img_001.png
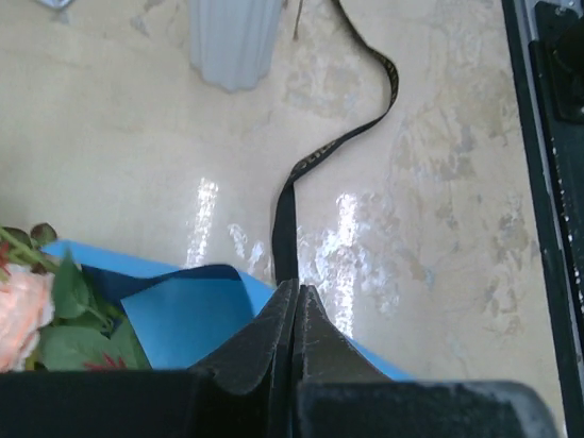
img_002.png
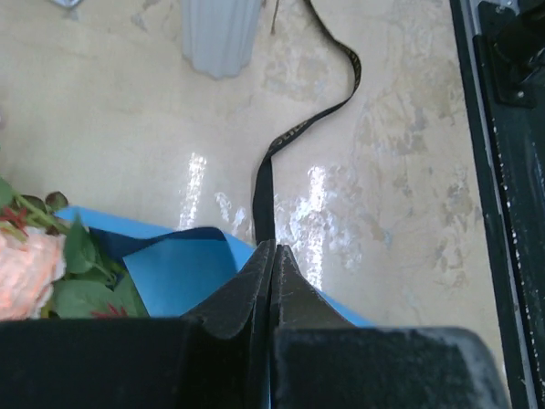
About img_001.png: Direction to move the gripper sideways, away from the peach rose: right.
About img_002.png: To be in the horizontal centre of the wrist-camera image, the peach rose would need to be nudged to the right.
